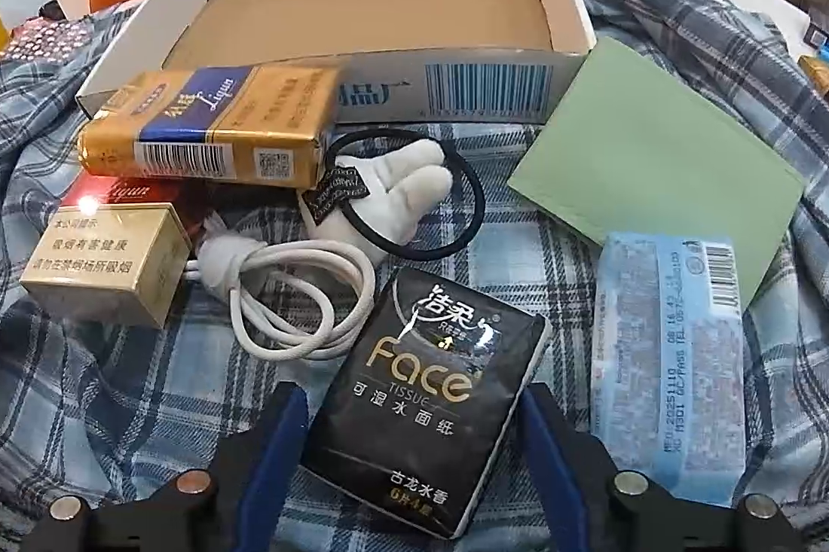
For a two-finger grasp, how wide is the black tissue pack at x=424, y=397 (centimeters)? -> Best guess: 4.5 centimeters.
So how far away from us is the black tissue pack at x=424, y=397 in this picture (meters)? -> Looks like 0.111 meters.
